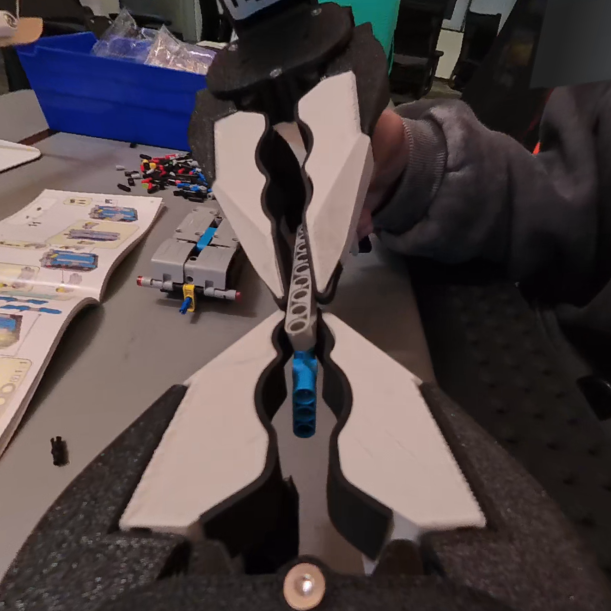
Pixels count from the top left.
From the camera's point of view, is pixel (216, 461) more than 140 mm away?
Nope
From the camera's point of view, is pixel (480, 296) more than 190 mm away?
Yep
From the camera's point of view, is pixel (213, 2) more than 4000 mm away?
Nope
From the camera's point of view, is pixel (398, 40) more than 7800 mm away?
Nope
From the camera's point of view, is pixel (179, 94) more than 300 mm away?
Yep
